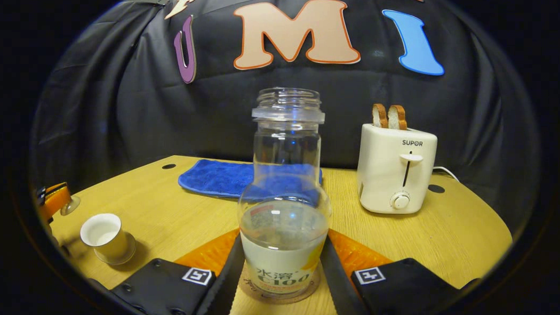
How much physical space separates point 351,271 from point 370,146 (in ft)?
0.752

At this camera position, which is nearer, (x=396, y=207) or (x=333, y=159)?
(x=396, y=207)

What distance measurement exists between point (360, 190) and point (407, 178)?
10.4 cm

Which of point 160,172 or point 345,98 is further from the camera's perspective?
point 160,172

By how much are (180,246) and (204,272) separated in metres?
0.172

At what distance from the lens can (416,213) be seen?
0.732 ft

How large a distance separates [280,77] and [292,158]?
0.441 metres

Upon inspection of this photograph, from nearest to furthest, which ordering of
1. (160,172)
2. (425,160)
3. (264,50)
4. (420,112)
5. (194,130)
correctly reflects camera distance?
(425,160) → (420,112) → (264,50) → (160,172) → (194,130)

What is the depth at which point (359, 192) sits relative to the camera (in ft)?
1.011

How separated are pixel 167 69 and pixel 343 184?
32.58 inches

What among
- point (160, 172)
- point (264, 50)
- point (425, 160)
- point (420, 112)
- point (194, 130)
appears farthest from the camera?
point (194, 130)

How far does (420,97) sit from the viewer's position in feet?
1.063

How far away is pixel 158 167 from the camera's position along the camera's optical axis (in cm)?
54.4

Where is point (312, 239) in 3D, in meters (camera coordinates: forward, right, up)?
(0.084, 0.018, -0.052)

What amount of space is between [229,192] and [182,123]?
0.494 metres

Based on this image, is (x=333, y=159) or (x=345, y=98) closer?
(x=345, y=98)

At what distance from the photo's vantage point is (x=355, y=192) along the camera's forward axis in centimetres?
33.9

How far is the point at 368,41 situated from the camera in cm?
31.7

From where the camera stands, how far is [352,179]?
15.99 inches

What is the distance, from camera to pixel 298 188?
0.289ft

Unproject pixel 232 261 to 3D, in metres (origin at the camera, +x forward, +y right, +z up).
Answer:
(0.083, -0.030, -0.073)

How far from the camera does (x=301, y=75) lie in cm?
42.0

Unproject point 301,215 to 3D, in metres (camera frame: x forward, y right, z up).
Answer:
(0.085, 0.011, -0.035)
